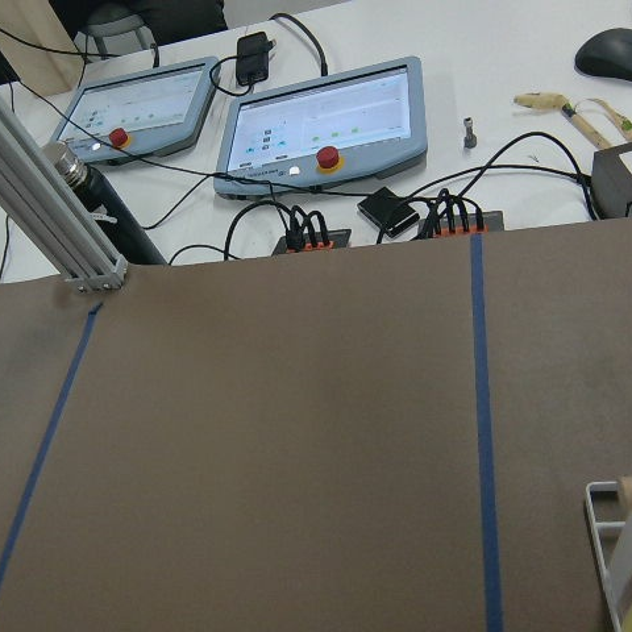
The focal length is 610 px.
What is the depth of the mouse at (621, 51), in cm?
78.4
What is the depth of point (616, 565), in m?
0.335
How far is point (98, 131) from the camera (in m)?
1.041
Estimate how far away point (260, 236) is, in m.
0.806
